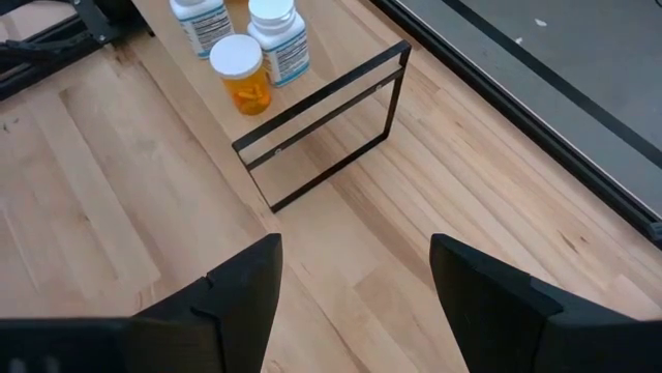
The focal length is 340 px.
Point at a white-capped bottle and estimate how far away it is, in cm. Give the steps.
Location: (276, 26)
Edges: (261, 45), (304, 25)
Span in the image = √((304 − 261)² + (45 − 25)²) = 47 px
Real span ≈ 4.4 cm
Depth = focal length × real span / span in the image = 340 × 4.4 / 47 = 31.8 cm
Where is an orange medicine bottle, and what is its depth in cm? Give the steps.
Location: (235, 56)
Edges: (225, 38), (266, 107)
Span in the image = √((266 − 225)² + (107 − 38)²) = 80 px
Real span ≈ 7.3 cm
Depth = focal length × real span / span in the image = 340 × 7.3 / 80 = 31.0 cm
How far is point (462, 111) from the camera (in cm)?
51.5
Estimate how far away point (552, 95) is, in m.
1.501
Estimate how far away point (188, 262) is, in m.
0.441
